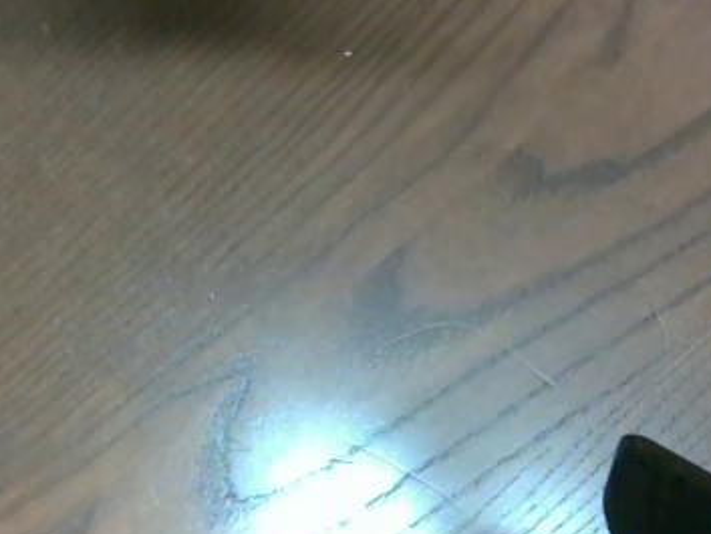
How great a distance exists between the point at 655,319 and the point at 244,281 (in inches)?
6.12

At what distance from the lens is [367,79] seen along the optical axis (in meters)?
0.240

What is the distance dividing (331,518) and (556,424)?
0.312 feet

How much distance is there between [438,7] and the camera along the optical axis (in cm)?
23.8

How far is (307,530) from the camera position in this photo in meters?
0.262

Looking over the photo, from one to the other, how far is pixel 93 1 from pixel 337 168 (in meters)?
0.109

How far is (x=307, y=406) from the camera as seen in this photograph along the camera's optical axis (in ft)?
0.836

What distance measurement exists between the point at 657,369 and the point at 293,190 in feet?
0.505

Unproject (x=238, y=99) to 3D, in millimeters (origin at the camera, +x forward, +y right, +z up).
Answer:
(237, -44, 62)

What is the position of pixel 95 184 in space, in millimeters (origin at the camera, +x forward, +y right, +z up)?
(238, -99, 31)

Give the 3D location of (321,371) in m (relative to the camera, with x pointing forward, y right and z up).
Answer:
(0.253, -0.014, -0.040)

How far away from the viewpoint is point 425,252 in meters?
0.250

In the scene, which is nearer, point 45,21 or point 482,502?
point 45,21

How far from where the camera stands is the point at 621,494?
98mm

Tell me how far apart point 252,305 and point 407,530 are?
4.28 inches

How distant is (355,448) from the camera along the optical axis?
0.848 ft

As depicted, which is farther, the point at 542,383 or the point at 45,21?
the point at 542,383

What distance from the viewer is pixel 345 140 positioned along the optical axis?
24.2cm

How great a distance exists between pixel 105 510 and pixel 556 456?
179 millimetres

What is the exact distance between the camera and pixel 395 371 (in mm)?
255
